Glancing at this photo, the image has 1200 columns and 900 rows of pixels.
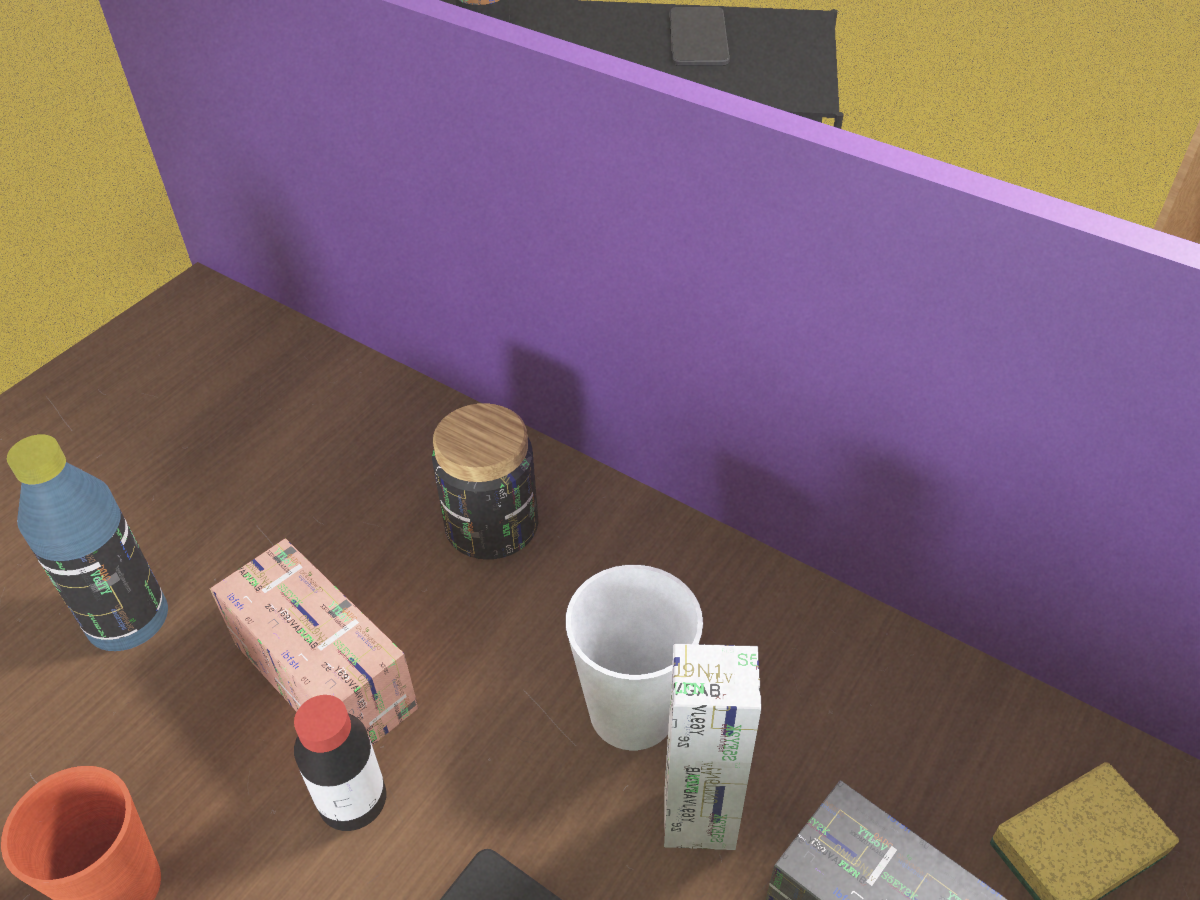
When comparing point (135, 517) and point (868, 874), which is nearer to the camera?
point (868, 874)

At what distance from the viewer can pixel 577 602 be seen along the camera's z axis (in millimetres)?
685

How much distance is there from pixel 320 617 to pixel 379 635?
0.04 metres

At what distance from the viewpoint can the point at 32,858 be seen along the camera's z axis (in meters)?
0.62

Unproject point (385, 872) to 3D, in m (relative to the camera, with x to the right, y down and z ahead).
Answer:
(-0.131, 0.258, 0.678)

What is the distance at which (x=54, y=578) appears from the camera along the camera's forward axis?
730mm

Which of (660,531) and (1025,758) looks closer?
(1025,758)

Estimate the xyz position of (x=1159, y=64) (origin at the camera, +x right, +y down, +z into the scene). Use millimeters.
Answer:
(1463, -1008, 2895)

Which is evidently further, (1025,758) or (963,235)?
(1025,758)

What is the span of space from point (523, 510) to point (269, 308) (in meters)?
0.39

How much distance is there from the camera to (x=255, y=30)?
81.6 centimetres

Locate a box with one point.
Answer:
[710, 743]

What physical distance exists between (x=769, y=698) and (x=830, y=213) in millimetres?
331

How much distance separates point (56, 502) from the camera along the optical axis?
69.0 cm

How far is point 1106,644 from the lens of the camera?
70.5 centimetres

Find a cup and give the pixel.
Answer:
[630, 641]

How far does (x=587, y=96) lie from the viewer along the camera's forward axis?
670 millimetres

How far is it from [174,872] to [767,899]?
0.36 meters

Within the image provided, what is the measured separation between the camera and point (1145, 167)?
257.1 centimetres
